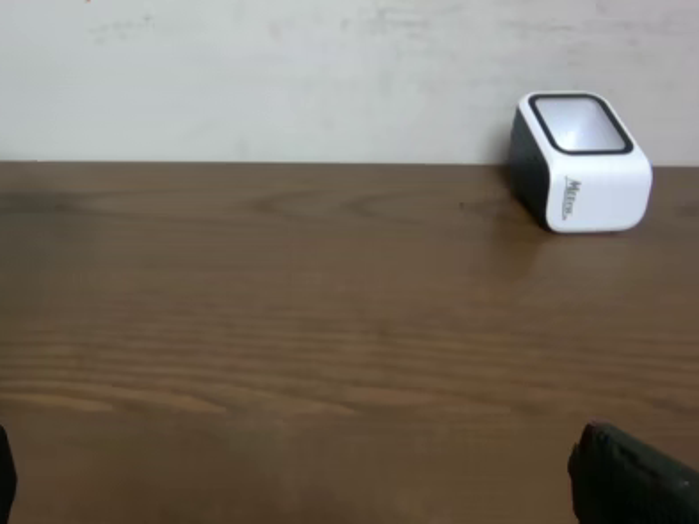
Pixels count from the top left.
From the viewpoint of this photo, the pale wall seen at (246, 39) is 22.0 in away.
Pixel (431, 281) has a depth from the camera of 17.5 in.
The scene depth at pixel (664, 187) is 23.9 in.
Pixel (648, 43) appears at a camera distance of 23.1 in.
Looking through the camera, pixel (11, 9) is about 20.7 in away.
In this photo, of pixel (16, 412) and pixel (395, 281), the more distant one is pixel (395, 281).
The estimated depth of pixel (417, 510) from the camera is 11.0 in.
The actual distance between the pale wall seen at (246, 39) and pixel (395, 281) is close to 11.6 in.
